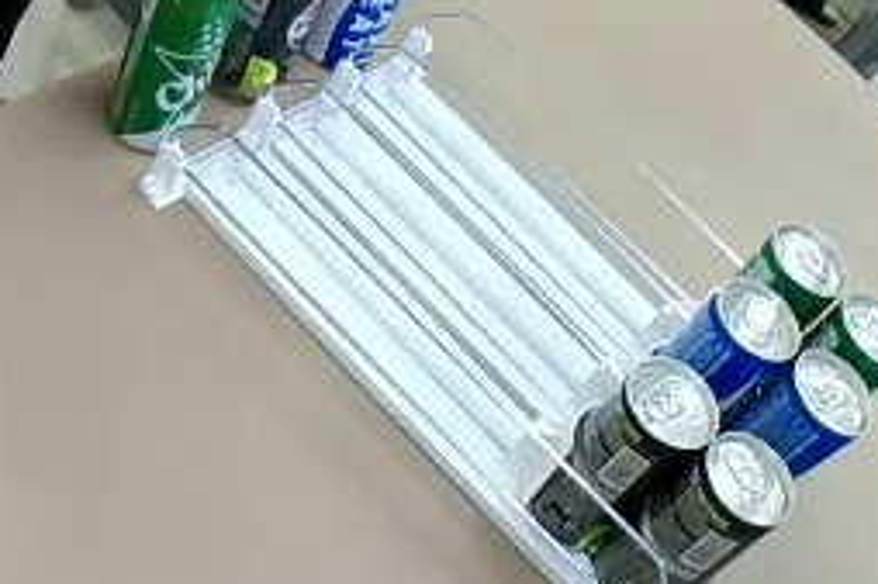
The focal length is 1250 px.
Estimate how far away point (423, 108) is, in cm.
82.8
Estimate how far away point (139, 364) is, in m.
0.632
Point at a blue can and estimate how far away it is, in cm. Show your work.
Pixel: (814, 412)
Edges: (776, 380), (845, 449)
Span in the image = sqrt((845 - 776)**2 + (449 - 380)**2) = 98 px
Actual span ~ 5.0 cm
Distance from the camera = focal length * actual span / span in the image = 1250 * 5.0 / 98 = 63.8 cm
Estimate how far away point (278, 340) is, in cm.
67.7
